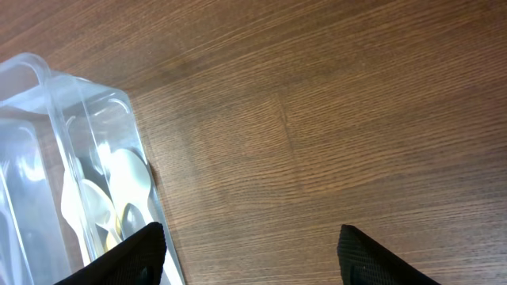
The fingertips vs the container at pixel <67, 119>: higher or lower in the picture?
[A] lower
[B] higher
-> [A] lower
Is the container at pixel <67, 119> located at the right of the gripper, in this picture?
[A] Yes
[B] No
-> [B] No
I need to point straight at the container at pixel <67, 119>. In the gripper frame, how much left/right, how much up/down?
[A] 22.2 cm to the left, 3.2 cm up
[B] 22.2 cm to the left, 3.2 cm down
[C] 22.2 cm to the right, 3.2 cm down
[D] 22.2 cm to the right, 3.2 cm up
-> [B] 22.2 cm to the left, 3.2 cm down
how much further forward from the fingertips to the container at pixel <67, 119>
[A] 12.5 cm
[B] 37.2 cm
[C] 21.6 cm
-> [C] 21.6 cm
